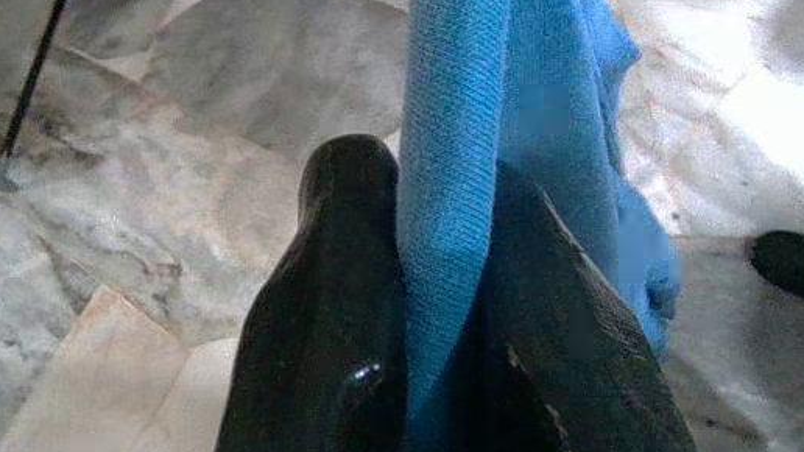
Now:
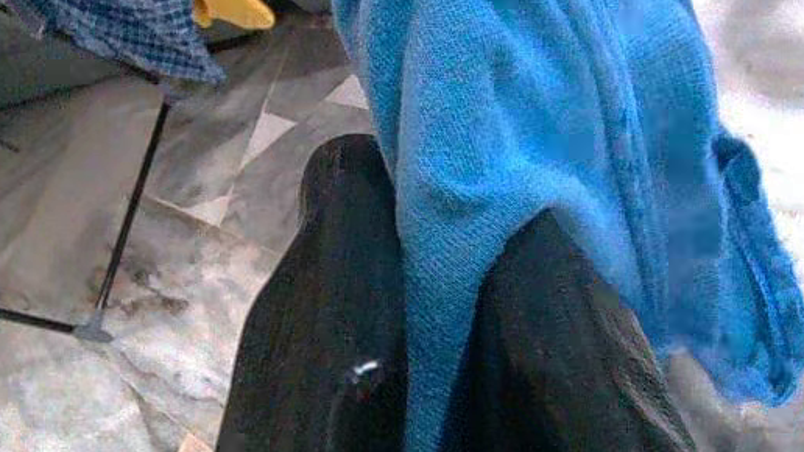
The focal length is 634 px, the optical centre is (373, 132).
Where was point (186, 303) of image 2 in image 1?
[101, 157]
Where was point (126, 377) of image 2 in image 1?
[35, 228]
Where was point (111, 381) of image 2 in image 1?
[18, 230]
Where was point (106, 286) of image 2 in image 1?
[11, 134]
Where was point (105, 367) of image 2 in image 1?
[10, 216]
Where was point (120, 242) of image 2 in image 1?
[27, 90]
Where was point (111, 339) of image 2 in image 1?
[17, 188]
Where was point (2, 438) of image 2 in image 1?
out of view
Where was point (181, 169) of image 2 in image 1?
[97, 17]
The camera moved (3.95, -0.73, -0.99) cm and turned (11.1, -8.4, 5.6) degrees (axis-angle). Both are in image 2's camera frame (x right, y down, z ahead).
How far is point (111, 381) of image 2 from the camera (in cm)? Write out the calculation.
Match in image 1: (18, 230)
Lens distortion: small
With the camera's turn undone = (18, 230) rotated by (-11.1, 8.4, -5.6) degrees = (133, 380)
Disparity in x = 133 - 111 = 22 px
Pixels from centre = 133 - 373 = -240 px
Depth = (focal length * move right - pixels from centre * move ahead) / disparity = (634 * 3.95 - (-240) * (-0.99)) / 22 = (2504.3 - 237.6) / 22 = 2266.7 / 22 = 103.0 cm
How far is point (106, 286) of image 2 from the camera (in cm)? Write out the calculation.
Match in image 1: (11, 134)
Lens distortion: small
With the camera's turn undone = (11, 134) rotated by (-11.1, 8.4, -5.6) degrees = (126, 284)
Disparity in x = 126 - 106 = 20 px
Pixels from centre = 126 - 373 = -247 px
Depth = (focal length * move right - pixels from centre * move ahead) / disparity = (634 * 3.95 - (-247) * (-0.99)) / 20 = (2504.3 - 244.53) / 20 = 2259.77 / 20 = 113.0 cm
